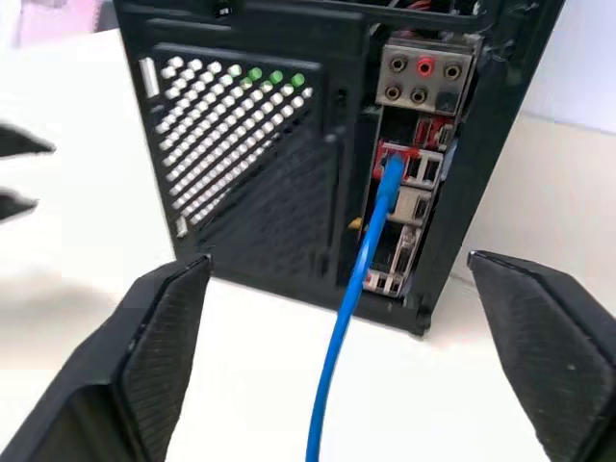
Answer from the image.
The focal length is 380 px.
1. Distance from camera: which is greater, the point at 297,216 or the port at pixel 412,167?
the point at 297,216
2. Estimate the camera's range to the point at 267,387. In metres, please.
0.229m
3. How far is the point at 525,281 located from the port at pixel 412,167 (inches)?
4.7in
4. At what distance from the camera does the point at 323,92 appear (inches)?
7.0in
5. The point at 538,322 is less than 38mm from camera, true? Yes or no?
no
